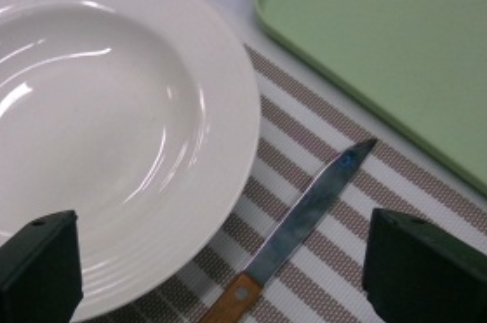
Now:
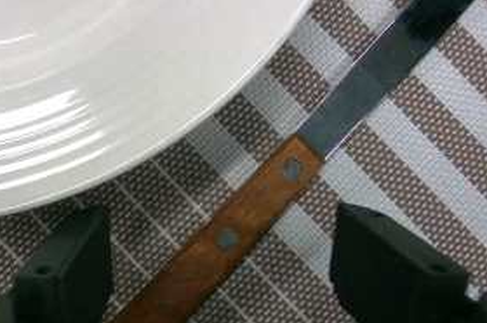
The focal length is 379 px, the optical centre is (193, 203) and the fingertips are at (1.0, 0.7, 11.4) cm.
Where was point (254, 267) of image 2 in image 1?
out of view
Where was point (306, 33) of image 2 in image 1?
[248, 210]
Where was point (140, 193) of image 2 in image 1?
[149, 312]
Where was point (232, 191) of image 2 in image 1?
[207, 309]
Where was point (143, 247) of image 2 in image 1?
out of view
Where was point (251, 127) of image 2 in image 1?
[218, 268]
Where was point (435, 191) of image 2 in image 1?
[342, 303]
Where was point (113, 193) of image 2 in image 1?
[133, 313]
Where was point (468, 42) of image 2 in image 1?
[348, 209]
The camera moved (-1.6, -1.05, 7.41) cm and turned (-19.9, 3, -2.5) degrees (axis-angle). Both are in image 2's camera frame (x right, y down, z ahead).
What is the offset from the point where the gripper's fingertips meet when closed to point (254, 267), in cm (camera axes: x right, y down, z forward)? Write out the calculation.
Match in image 1: out of view, so can't triangulate
Depth by eye ≈ 12.0 cm
Right of the camera = (x - centre x) · depth / focal length = (254 - 193) · 12.0 / 379 = 1.9 cm
Down from the camera = (y - centre y) · depth / focal length = (267 - 203) · 12.0 / 379 = 2.0 cm
Offset = (right, down, depth) - fingertips = (1.9, 2.0, 12.0) - (1.0, 0.7, 11.4) = (0.9, 1.3, 0.6) cm
Between the fingers? maybe
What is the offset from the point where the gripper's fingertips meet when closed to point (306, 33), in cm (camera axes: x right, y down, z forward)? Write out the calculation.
Match in image 1: (248, 210)
Lens distortion: small
Without the rotation = (248, 210) rotated by (19.9, -3, 2.5) degrees = (233, 76)
Parallax in x = 233 - 306 = -73 px
Pixels from centre = 233 - 193 = 40 px
Depth = (focal length · move right - pixels from centre · move ahead) / parallax = (379 · (-1.6) - 40 · 7.41) / (-73) = (-606.4 - 296.4) / (-73) = -902.8 / (-73) = 12.4 cm
Right of the camera = (x - centre x) · depth / focal length = (306 - 193) · 12.4 / 379 = 3.7 cm
Down from the camera = (y - centre y) · depth / focal length = (33 - 203) · 12.4 / 379 = -5.6 cm
Offset = (right, down, depth) - fingertips = (3.7, -5.6, 12.4) - (1.0, 0.7, 11.4) = (2.7, -6.3, 1.0) cm
Between the fingers? no
